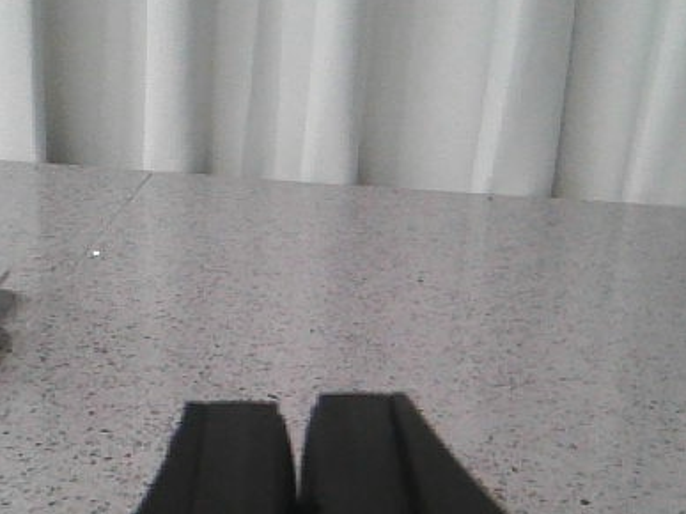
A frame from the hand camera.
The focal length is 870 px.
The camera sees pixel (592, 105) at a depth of 72 cm.
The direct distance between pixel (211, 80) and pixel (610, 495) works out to 49 cm.
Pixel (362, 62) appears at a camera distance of 70 cm.
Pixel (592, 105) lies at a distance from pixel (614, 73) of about 3 cm.
